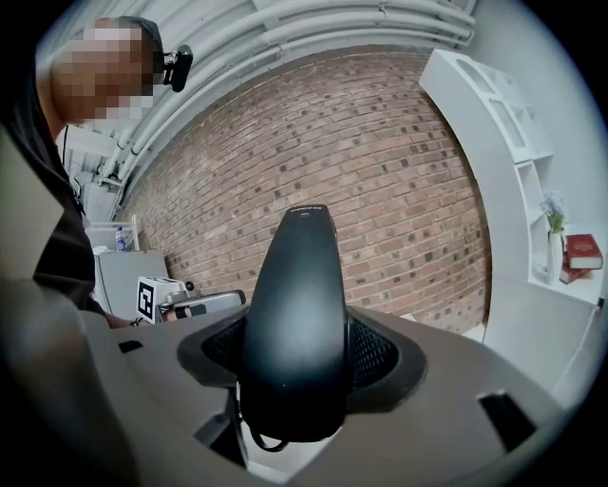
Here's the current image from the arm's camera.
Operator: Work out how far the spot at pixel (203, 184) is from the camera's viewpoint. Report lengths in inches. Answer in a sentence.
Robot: The camera sees the spot at pixel (203, 184) at a depth of 32.5 in.
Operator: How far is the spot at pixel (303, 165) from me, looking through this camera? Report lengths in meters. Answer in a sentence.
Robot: The spot at pixel (303, 165) appears at a camera distance of 0.677 m.
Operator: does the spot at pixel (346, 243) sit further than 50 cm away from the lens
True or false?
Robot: True.
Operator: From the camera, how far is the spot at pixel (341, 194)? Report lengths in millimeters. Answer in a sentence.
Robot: Looking through the camera, the spot at pixel (341, 194) is about 645 mm away.
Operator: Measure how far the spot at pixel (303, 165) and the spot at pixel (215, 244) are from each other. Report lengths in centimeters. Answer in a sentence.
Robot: Taking depth into account, the spot at pixel (303, 165) and the spot at pixel (215, 244) are 70.3 cm apart.
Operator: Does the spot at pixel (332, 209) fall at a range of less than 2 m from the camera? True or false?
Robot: True.
